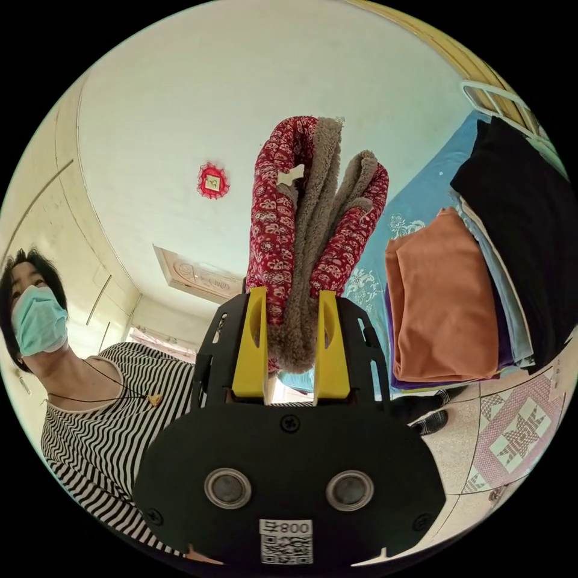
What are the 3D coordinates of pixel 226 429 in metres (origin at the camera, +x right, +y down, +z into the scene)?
(-0.021, 0.043, 0.041)

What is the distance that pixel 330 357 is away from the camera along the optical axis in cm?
7.2

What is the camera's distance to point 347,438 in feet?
0.131

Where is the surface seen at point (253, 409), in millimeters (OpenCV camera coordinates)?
(-13, 38, 48)

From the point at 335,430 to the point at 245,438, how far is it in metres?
0.028

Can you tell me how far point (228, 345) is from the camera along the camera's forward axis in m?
0.075

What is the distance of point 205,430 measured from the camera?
40mm

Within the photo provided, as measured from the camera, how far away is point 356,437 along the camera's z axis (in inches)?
1.57

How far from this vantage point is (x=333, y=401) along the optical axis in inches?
2.36

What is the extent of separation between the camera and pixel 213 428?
0.041 meters

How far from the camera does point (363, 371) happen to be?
0.067 metres

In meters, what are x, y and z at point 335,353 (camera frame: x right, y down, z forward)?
(0.020, 0.027, 0.074)

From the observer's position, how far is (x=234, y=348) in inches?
2.91

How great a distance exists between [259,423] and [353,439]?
1.20 inches

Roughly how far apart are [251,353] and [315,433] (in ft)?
0.143
